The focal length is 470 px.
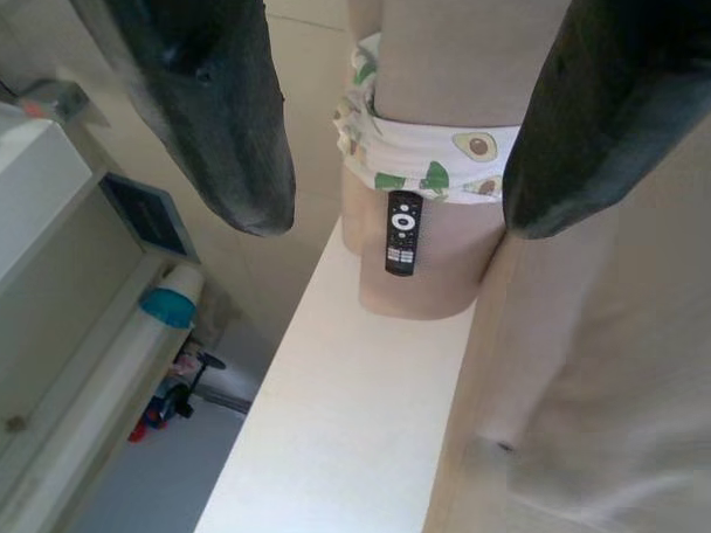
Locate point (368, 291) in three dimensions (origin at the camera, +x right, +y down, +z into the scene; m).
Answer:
(0.027, 0.048, 0.875)

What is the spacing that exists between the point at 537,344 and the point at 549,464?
14.5 cm

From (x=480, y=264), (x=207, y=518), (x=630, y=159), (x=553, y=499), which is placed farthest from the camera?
(x=207, y=518)

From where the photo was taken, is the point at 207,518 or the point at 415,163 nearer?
the point at 415,163

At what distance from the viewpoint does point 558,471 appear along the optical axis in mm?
557

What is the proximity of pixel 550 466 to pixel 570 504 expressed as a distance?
43mm

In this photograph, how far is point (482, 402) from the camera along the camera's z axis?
0.600 meters

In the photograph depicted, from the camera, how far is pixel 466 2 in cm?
41.5

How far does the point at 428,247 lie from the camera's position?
68.4 cm

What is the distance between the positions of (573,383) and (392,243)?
0.983ft

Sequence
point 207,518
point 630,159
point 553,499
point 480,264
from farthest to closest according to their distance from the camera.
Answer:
point 207,518, point 480,264, point 553,499, point 630,159

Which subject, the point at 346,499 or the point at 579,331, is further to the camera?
the point at 346,499

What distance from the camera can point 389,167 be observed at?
56.8 centimetres

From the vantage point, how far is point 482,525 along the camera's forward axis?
54.3 cm

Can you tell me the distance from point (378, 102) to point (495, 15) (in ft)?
0.505

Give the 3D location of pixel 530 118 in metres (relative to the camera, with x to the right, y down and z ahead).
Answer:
(0.032, -0.027, 0.087)

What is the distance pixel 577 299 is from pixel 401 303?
322 millimetres

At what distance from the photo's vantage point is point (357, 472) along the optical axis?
3.403 ft

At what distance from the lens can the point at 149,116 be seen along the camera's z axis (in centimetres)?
7.0

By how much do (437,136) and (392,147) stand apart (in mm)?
57

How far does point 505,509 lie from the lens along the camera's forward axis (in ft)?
1.790

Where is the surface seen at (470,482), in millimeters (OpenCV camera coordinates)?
(141, 263, 567)

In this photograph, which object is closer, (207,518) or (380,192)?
(380,192)
